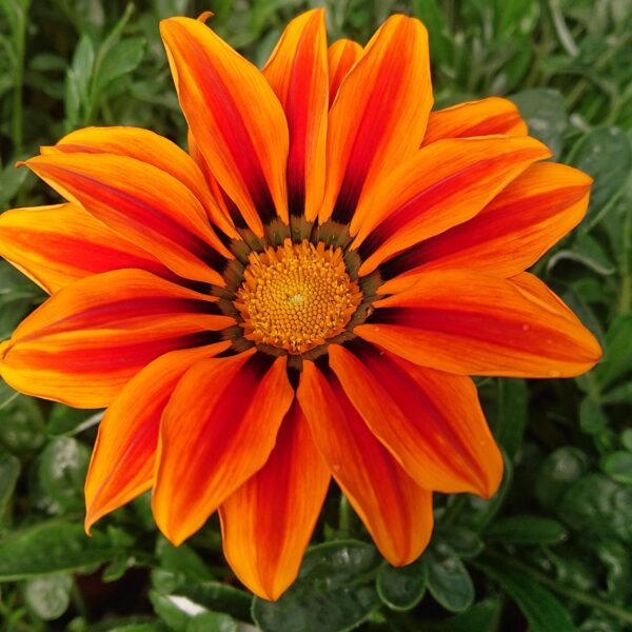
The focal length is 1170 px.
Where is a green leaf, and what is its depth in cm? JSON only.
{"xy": [527, 531], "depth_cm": 18.2}
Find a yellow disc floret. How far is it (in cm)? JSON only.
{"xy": [296, 296], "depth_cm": 17.5}
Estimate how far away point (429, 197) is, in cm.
15.7
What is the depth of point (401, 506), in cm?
14.7
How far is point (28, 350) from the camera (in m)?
0.15
